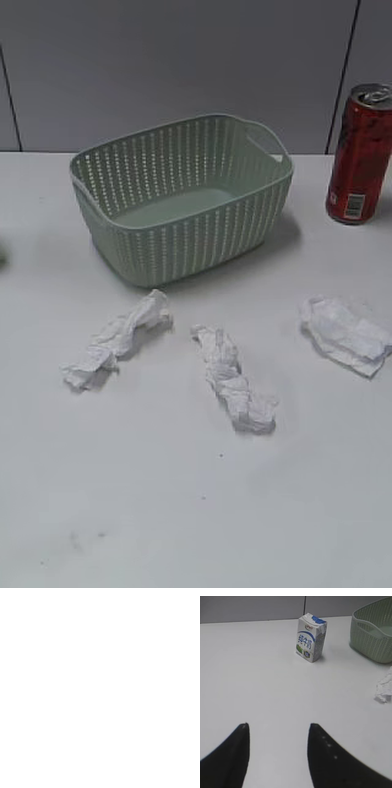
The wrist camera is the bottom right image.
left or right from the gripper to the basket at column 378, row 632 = right
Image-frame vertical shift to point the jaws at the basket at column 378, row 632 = up
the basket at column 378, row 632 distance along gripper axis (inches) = 14.4
